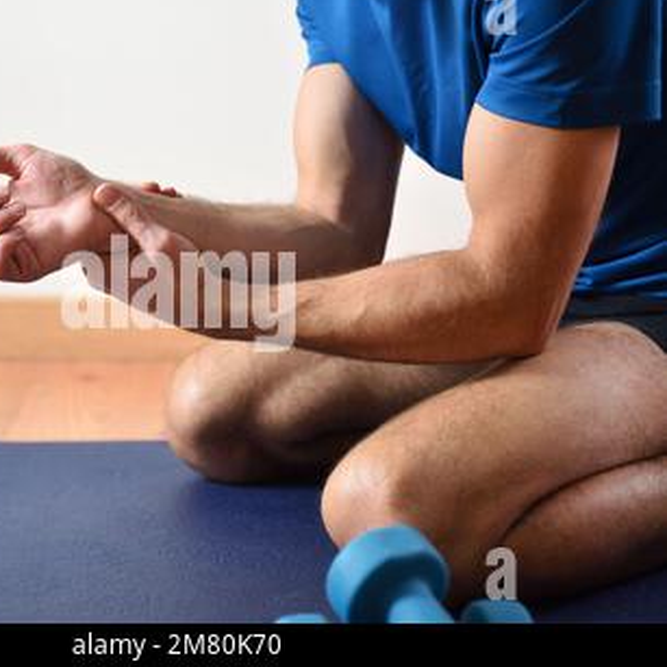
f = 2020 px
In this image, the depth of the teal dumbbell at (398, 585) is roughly 1314 millimetres.
